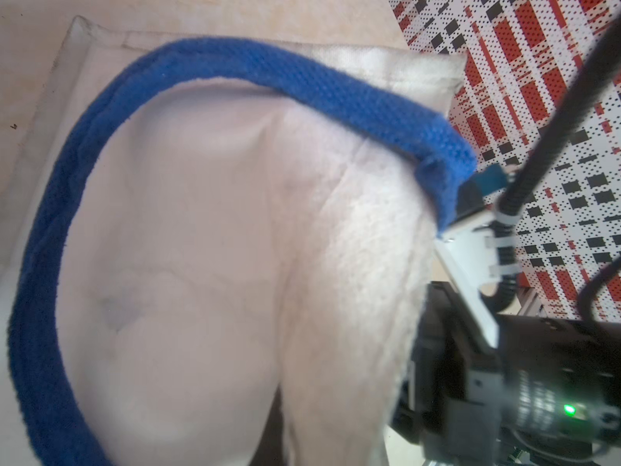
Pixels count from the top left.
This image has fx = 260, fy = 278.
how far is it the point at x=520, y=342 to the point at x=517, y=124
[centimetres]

55.8 centimeters

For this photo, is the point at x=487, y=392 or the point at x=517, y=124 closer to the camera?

The point at x=487, y=392

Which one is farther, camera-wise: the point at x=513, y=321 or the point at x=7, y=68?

The point at x=7, y=68

